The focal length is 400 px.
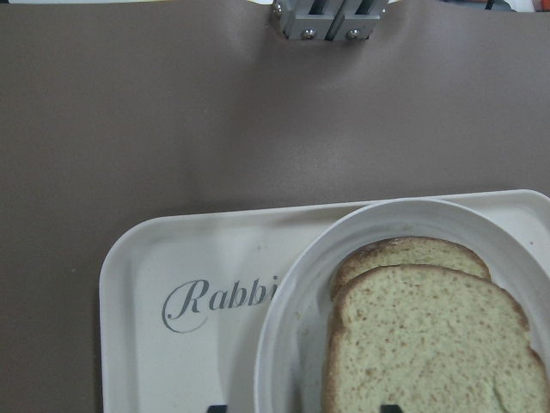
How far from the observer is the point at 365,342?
0.20 m

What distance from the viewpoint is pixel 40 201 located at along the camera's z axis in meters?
0.22

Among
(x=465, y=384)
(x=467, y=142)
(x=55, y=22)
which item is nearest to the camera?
(x=465, y=384)

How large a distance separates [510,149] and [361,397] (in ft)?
0.73

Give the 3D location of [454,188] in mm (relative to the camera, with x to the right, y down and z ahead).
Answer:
(128, -14, 284)

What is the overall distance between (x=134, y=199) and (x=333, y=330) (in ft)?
0.45

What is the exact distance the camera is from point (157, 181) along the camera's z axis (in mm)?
241

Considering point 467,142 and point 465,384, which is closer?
point 465,384

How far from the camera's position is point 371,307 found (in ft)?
0.67

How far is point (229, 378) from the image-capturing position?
0.22 meters

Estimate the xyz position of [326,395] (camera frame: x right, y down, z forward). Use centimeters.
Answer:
(2.5, 9.0, 19.1)

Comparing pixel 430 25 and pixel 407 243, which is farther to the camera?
pixel 430 25

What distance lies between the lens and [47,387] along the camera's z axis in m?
0.20

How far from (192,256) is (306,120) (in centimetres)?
11.9

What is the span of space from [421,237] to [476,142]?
4.19 inches

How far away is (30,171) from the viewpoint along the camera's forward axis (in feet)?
0.74

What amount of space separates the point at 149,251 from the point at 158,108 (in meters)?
0.09

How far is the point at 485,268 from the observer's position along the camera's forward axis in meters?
0.24

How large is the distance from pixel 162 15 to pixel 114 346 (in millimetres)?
209

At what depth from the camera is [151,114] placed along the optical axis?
0.820 feet

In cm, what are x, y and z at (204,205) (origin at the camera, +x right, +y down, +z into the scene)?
(-4.3, -0.2, 24.3)

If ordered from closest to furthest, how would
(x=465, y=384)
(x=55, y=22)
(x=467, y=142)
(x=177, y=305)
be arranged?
1. (x=465, y=384)
2. (x=177, y=305)
3. (x=55, y=22)
4. (x=467, y=142)
